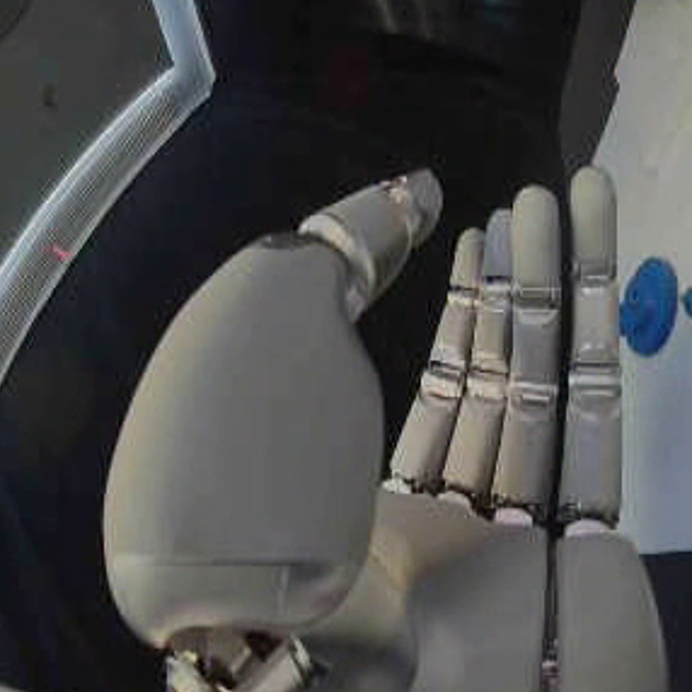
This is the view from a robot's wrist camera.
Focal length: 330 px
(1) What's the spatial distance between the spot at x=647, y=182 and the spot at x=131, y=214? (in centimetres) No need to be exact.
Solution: 153 centimeters.
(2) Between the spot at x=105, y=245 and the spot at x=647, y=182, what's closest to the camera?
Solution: The spot at x=647, y=182.
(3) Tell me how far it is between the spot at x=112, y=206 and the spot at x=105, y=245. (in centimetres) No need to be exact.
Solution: 20 centimeters.
